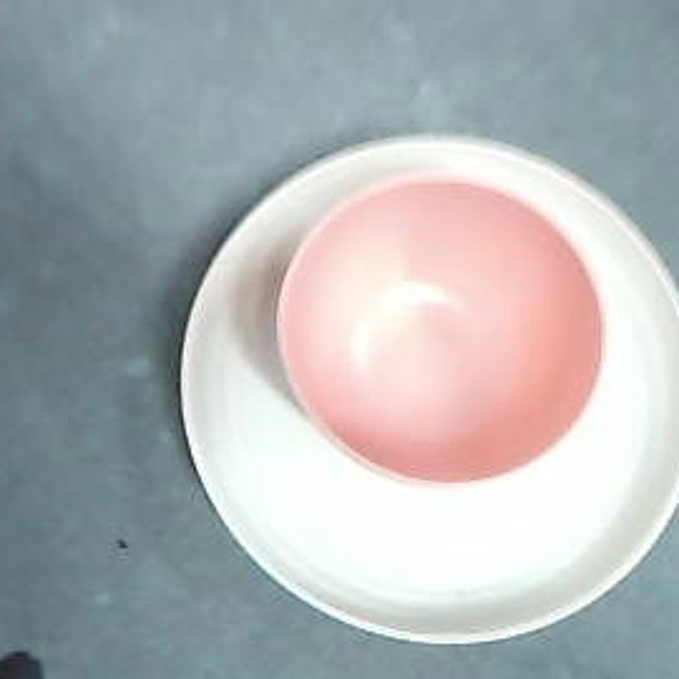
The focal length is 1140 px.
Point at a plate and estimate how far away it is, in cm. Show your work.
Location: (504, 554)
Edges: (441, 137), (441, 642)
Size in pixels = 642 - 137 = 505 px
Real size ≈ 20.1 cm
Depth = focal length * real size / size in pixels = 1140 * 20.1 / 505 = 45.4 cm
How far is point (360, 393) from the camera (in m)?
0.449
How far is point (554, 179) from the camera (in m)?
0.468
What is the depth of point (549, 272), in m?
0.440
